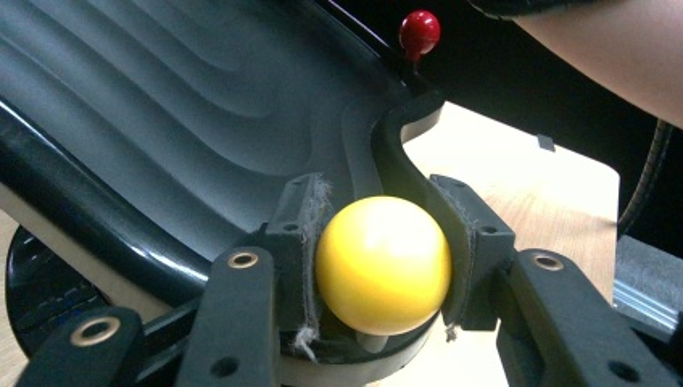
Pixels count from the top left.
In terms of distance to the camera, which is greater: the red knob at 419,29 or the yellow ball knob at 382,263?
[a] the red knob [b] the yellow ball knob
[a]
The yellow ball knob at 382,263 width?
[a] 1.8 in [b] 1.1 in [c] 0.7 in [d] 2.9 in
[b]
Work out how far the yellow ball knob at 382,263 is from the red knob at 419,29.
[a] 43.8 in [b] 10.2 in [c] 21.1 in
[b]
